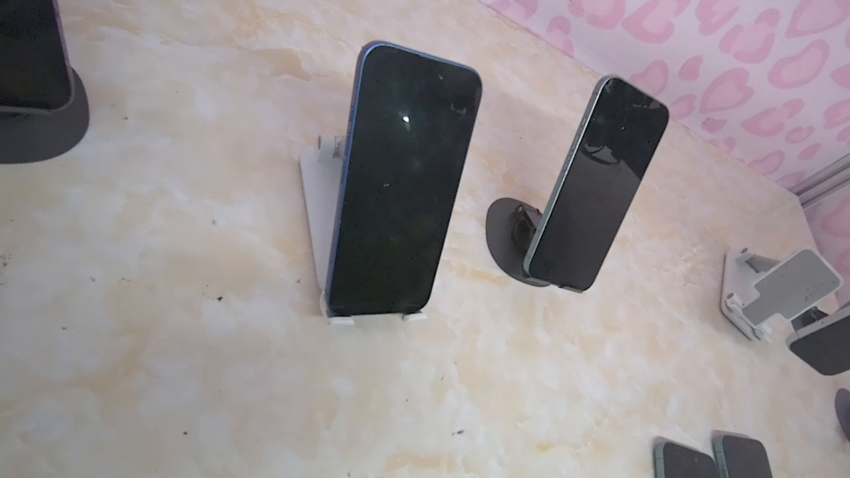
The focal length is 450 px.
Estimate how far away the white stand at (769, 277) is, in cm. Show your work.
Real size ≈ 9.5 cm
Opposite edges: (751, 251), (796, 315)
Apparent size = √((796 − 751)² + (315 − 251)²) = 78 px
Depth = focal length × real size ÷ apparent size = 450 × 9.5 ÷ 78 = 54.8 cm
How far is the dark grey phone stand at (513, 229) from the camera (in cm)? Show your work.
Real size ≈ 7.8 cm
Opposite edges: (511, 199), (519, 281)
Apparent size = √((519 − 511)² + (281 − 199)²) = 82 px
Depth = focal length × real size ÷ apparent size = 450 × 7.8 ÷ 82 = 42.8 cm
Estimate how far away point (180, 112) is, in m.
0.297
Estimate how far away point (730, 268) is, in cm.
56.9
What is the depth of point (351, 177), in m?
0.239
